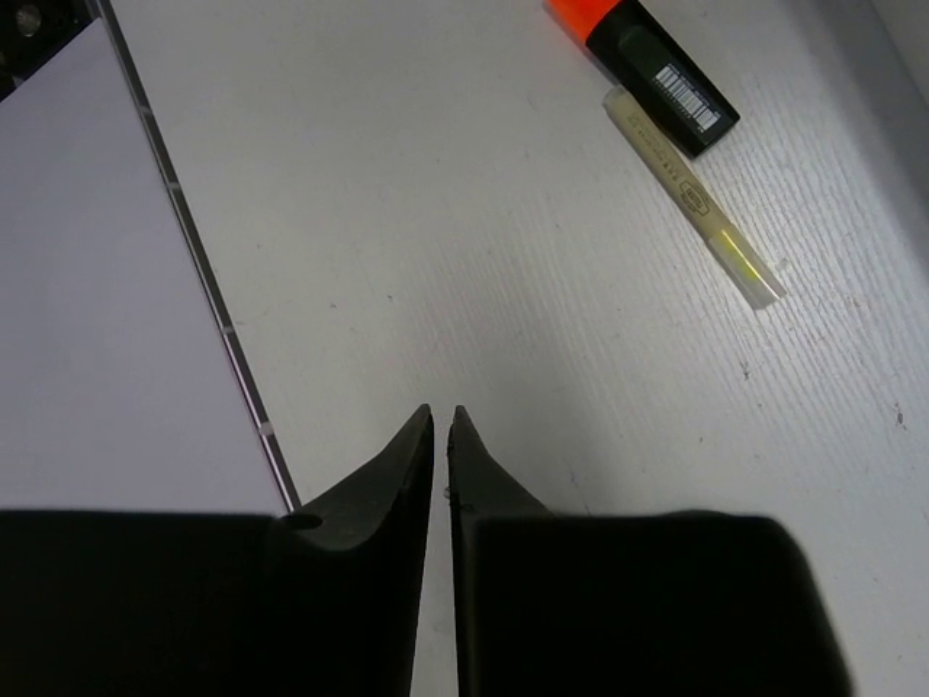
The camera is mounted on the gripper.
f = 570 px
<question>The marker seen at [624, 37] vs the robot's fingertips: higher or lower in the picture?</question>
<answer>Higher.</answer>
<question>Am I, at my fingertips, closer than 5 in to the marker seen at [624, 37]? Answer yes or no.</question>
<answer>No.</answer>
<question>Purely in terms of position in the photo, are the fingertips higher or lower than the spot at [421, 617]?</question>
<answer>Higher.</answer>
